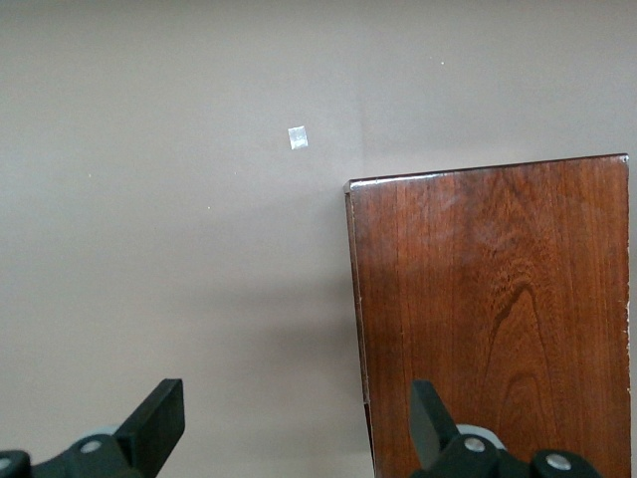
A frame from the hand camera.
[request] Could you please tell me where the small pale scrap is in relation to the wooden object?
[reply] The scrap is on the grey surface, just beyond the upper left corner of the wooden object.
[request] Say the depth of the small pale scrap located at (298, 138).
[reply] Roughly 21.9 inches from the viewpoint.
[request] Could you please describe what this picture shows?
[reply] A glossy reddish-brown wooden block or box sits on a plain grey surface with a small pale scrap nearby, and black gripper fingers show at the bottom edge.
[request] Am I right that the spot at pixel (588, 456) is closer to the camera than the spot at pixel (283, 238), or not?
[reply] Yes
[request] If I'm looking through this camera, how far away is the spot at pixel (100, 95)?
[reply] About 21.8 inches.
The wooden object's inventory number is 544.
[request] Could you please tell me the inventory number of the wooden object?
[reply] It is 544.
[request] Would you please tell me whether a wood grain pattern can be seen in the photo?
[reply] Yes, it can.
